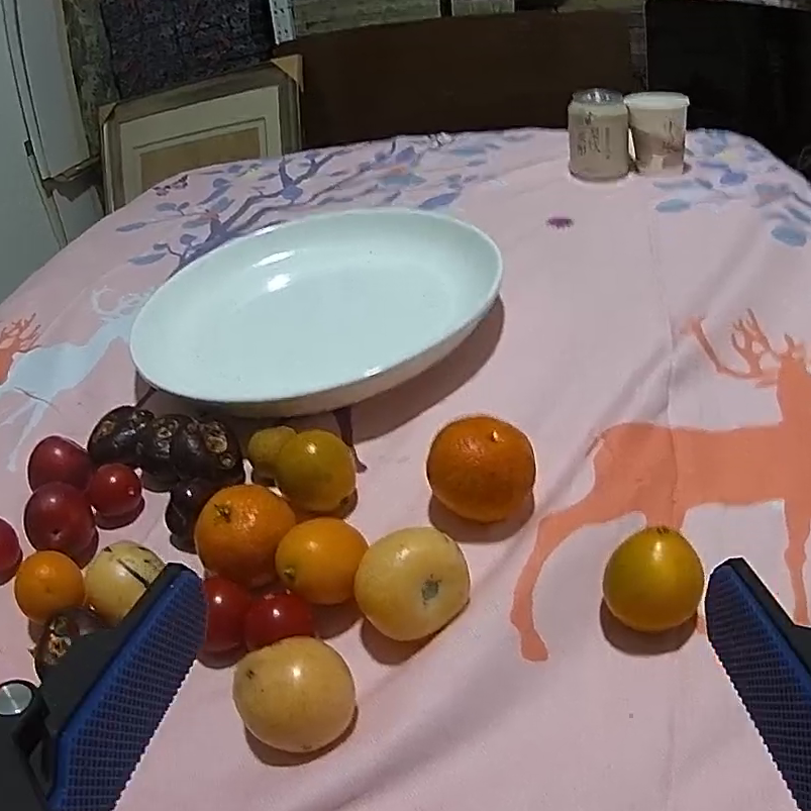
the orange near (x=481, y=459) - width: 1.8 inches.
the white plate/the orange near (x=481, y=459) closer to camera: The orange.
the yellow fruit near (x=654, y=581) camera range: 8.1 inches.
